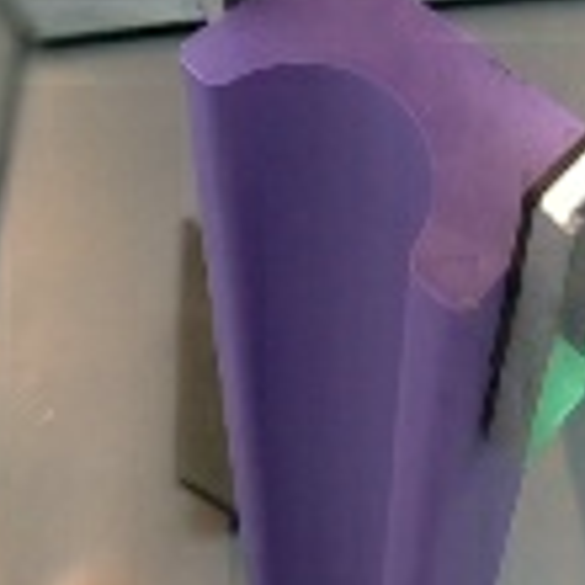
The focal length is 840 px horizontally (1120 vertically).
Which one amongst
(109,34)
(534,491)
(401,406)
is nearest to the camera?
(401,406)

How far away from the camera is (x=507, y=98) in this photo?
0.437 ft

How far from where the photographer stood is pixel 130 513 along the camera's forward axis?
382mm

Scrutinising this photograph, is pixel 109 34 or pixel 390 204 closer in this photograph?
pixel 390 204

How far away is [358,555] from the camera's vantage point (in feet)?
0.709

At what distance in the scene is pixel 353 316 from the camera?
0.549ft

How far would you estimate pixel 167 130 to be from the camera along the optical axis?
20.58 inches

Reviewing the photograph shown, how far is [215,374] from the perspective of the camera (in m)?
0.388

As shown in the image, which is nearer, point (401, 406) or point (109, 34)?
point (401, 406)

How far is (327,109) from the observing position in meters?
0.143

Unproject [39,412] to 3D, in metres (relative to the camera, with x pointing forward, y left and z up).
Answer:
(0.416, 0.125, -0.045)

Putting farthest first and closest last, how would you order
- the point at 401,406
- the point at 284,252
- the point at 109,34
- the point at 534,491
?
the point at 109,34, the point at 534,491, the point at 284,252, the point at 401,406

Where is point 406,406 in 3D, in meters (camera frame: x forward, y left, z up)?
(0.129, -0.018, -0.014)

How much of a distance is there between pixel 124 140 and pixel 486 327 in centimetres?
42.8

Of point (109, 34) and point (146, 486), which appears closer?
point (146, 486)

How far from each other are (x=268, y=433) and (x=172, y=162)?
1.091 feet

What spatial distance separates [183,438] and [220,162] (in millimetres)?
220

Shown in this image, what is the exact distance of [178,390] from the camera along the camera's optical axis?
37.0 cm

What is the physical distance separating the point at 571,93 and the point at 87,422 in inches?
12.59

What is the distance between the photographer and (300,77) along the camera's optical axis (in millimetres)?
141

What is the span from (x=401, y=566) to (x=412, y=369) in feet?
0.146

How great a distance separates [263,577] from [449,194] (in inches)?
5.04

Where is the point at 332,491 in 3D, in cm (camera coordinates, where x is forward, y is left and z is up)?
(20.4, -1.0, -3.7)
